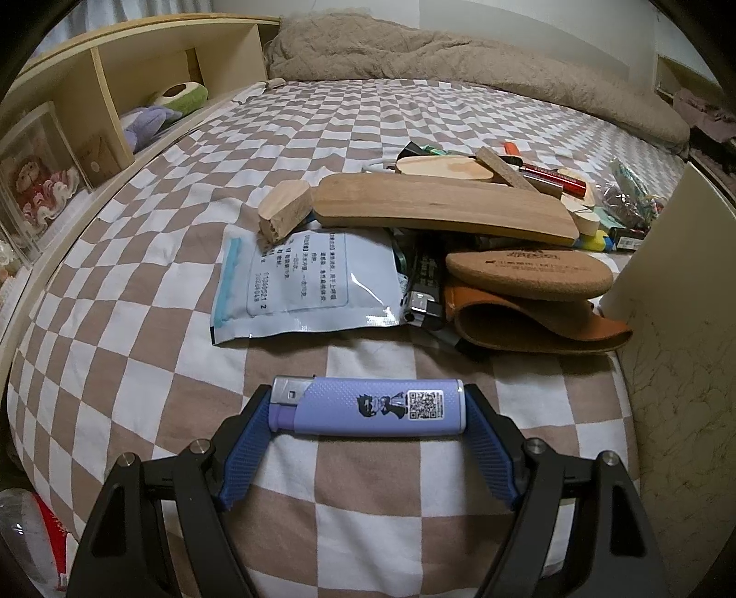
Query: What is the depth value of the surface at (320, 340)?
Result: Estimated at 0.128m.
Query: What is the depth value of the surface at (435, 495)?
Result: Estimated at 0.088m.
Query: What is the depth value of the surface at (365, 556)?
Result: Estimated at 0.075m.
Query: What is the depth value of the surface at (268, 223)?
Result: Estimated at 0.134m.
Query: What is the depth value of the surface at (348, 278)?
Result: Estimated at 0.132m.
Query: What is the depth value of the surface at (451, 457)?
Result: Estimated at 0.096m.
